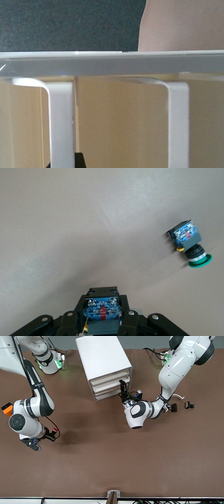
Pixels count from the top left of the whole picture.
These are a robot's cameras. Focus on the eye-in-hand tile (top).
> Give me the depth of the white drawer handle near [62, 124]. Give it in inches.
roughly 4.9 inches
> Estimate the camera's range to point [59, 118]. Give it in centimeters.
roughly 12.4 centimeters
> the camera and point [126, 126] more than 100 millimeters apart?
yes
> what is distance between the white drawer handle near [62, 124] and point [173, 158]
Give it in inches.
roughly 2.8 inches
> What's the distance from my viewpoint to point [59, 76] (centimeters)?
roughly 13.5 centimeters
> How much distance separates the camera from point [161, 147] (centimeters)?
roughly 18.4 centimeters
